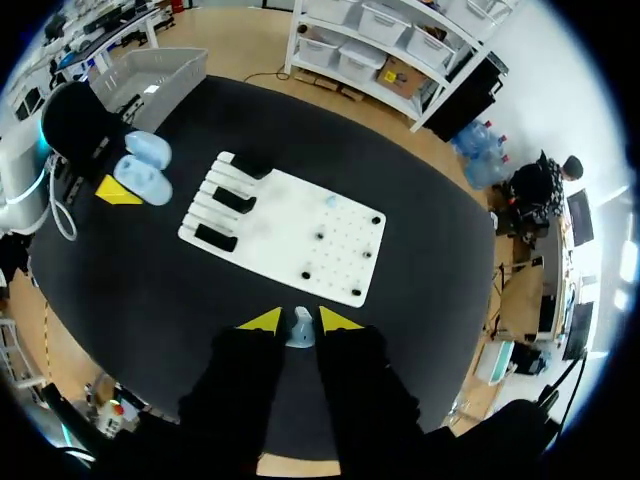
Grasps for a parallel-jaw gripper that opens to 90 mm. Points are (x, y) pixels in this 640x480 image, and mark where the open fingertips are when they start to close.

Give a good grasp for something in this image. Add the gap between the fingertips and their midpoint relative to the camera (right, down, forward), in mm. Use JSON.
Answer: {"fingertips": [[212, 254], [224, 227]], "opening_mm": 42, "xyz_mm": [-123, 10, 274]}

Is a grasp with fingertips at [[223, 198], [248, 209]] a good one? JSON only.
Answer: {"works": false, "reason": "too_narrow"}

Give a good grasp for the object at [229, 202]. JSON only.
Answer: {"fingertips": [[229, 216], [241, 191]]}

